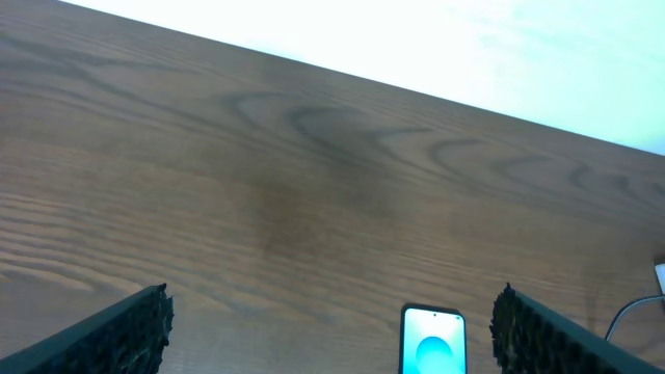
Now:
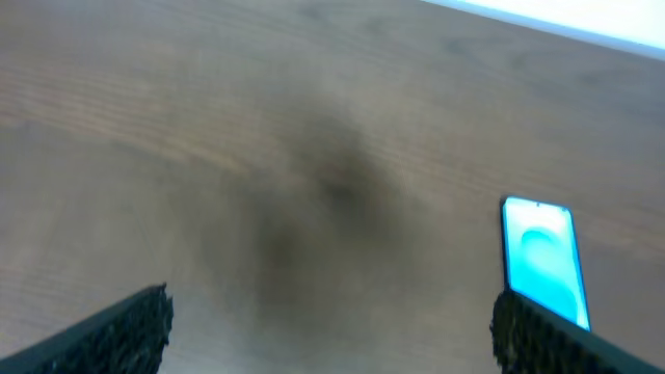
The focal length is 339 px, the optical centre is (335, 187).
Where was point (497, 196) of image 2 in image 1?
[400, 306]
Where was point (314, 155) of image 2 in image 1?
[225, 275]
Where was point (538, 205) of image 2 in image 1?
[435, 314]
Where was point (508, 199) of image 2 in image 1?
[409, 310]
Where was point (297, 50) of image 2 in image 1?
[215, 152]
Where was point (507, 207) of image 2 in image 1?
[407, 316]
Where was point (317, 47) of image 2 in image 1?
[236, 147]
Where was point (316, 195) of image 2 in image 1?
[225, 320]
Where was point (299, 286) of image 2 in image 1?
out of view
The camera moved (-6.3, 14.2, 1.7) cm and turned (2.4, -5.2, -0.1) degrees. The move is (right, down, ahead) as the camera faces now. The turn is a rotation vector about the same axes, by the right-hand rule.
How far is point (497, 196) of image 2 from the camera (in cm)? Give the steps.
Same point in image 1: (400, 306)
Lens distortion: small
Corrected for the turn = (400, 306) rotated by (-2.4, 5.2, 0.1) degrees = (434, 325)
Shift in y = 325 - 196 = 129 px
Pixels from centre = 325 - 187 = 138 px
Depth = (focal length · move down - pixels from centre · move ahead) / shift = (339 · 14.2 - 138 · 1.7) / 129 = (4813.8 - 234.6) / 129 = 4579.2 / 129 = 35.5 cm
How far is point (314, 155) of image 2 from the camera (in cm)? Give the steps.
Same point in image 1: (225, 275)
Lens distortion: small
Corrected for the turn = (225, 275) rotated by (-2.4, 5.2, 0.1) degrees = (257, 288)
Shift in y = 288 - 155 = 133 px
Pixels from centre = 288 - 187 = 101 px
Depth = (focal length · move down - pixels from centre · move ahead) / shift = (339 · 14.2 - 101 · 1.7) / 133 = (4813.8 - 171.7) / 133 = 4642.1 / 133 = 34.9 cm
